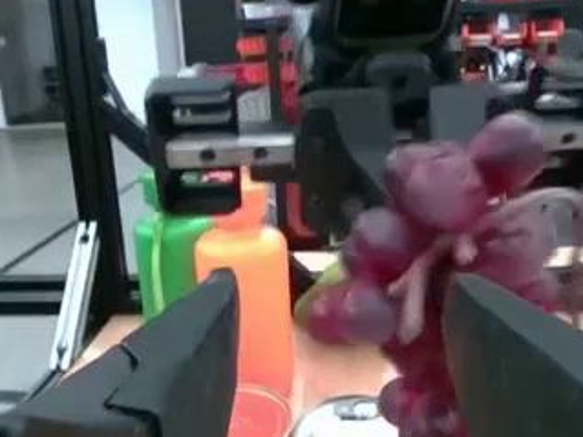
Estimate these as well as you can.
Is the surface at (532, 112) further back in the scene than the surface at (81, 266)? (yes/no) no
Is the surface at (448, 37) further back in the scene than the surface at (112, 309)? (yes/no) no
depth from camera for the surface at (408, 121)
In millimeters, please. 219
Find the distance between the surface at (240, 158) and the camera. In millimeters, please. 221
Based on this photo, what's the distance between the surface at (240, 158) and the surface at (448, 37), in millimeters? 91
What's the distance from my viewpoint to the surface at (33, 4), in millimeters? 4745
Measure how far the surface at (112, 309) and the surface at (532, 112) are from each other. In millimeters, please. 519
